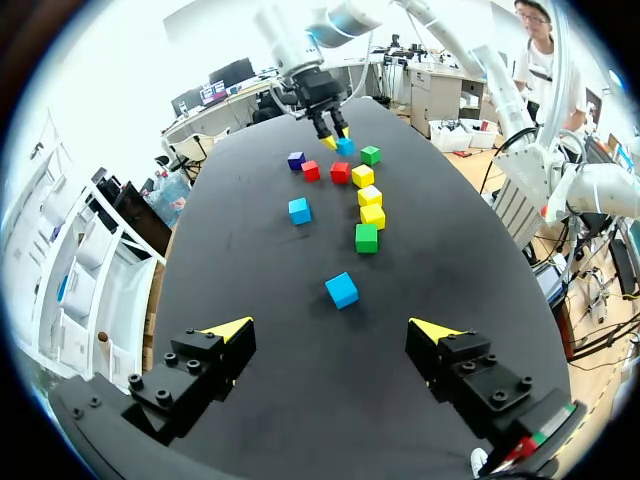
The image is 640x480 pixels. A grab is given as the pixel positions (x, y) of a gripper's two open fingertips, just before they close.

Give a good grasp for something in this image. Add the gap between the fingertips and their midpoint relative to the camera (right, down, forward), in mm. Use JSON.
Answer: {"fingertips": [[359, 155], [383, 161]], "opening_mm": 60, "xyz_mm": [92, -190, 431]}

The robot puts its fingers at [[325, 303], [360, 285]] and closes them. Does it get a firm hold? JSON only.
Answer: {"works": true}

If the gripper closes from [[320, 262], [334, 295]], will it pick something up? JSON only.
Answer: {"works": false, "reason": "finger_hits_object"}

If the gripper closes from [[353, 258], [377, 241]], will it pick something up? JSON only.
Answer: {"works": false, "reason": "finger_hits_object"}

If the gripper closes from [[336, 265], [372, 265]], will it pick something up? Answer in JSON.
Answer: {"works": false, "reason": "misses"}

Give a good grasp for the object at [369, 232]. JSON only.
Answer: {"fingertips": [[350, 242], [383, 242]]}

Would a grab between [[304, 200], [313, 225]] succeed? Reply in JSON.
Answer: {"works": true}

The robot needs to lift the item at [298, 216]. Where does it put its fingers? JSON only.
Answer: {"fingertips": [[287, 218], [315, 210]]}

